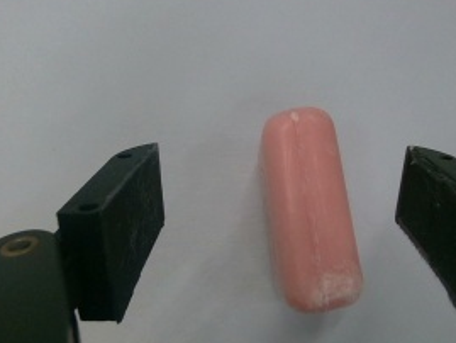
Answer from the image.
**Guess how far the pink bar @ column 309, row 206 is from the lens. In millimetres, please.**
134 mm

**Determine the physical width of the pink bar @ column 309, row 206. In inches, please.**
1.2 in

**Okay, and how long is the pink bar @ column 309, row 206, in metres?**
0.074 m

